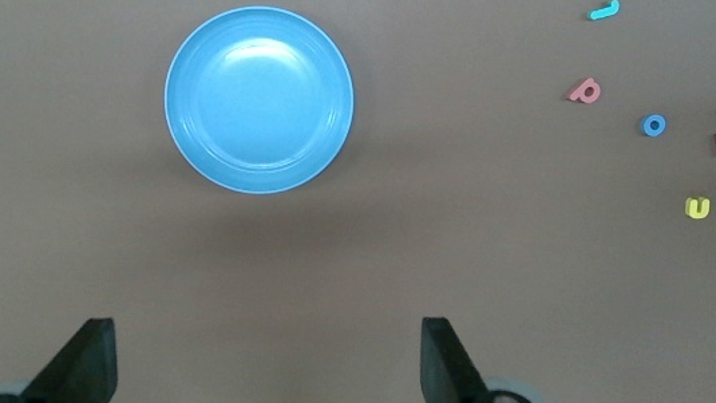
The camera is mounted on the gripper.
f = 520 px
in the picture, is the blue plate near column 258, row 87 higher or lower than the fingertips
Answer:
higher
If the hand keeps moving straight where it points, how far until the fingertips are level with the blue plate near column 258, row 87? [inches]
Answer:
15.8
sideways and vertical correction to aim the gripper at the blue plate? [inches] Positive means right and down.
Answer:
[-1.5, -3.0]
